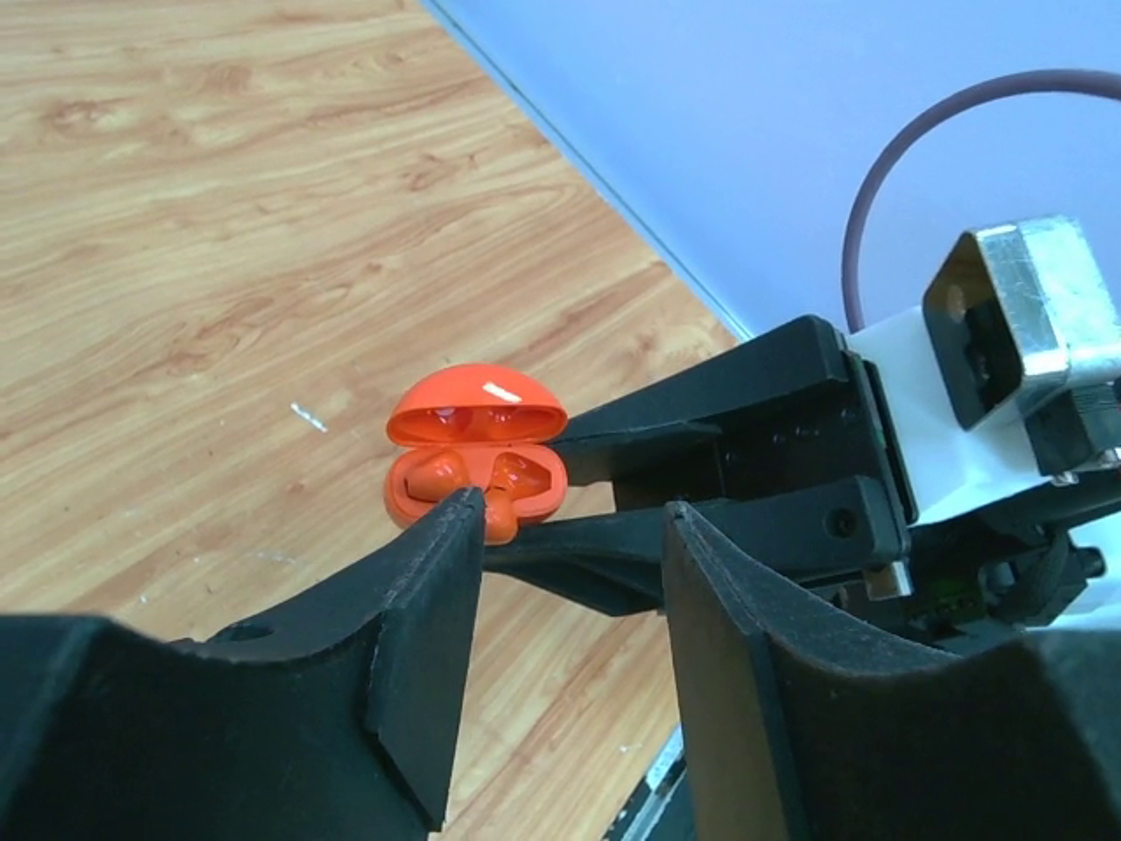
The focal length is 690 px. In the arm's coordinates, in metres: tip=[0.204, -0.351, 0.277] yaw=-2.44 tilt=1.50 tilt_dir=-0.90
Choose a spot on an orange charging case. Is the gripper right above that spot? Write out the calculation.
Orange charging case: pixel (487, 412)
Spot straight below the gripper: (342, 731)
Error right in the image ≈ -0.014 m (as if seen from straight overhead; perspective puts the point's pixel right of the landing spot)
Error up in the image ≈ 0.034 m
Image right, in the arm's axes = (cos(yaw), sin(yaw)) = (cos(-2.44), sin(-2.44)) = (-0.764, -0.645)
Image up, in the arm's axes = (-sin(yaw), cos(yaw)) = (0.645, -0.764)
Move = error right · image right + error up · image up = -0.014 · (-0.764, -0.645) + 0.034 · (0.645, -0.764) = (0.033, -0.017) m
New position = tip + move = (0.204, -0.351) + (0.033, -0.017) = (0.237, -0.368) m
Length of the move = √(0.033² + (-0.017)²) = 0.037 m
Lined up (within 0.02 m)? 0.037 ≥ 0.02, so no
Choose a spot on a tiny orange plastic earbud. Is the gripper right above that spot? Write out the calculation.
Tiny orange plastic earbud: pixel (442, 473)
Spot straight below the gripper: (342, 731)
Error right in the image ≈ -0.022 m (as if seen from straight overhead; perspective puts the point's pixel right of the landing spot)
Error up in the image ≈ 0.019 m
Image right, in the arm's axes = (cos(yaw), sin(yaw)) = (cos(-2.44), sin(-2.44)) = (-0.764, -0.645)
Image up, in the arm's axes = (-sin(yaw), cos(yaw)) = (0.645, -0.764)
Move = error right · image right + error up · image up = -0.022 · (-0.764, -0.645) + 0.019 · (0.645, -0.764) = (0.029, 0.000) m
New position = tip + move = (0.204, -0.351) + (0.029, 0.000) = (0.233, -0.351) m
Length of the move = √(0.029² + 0.000²) = 0.029 m
Lined up (within 0.02 m)? 0.029 ≥ 0.02, so no
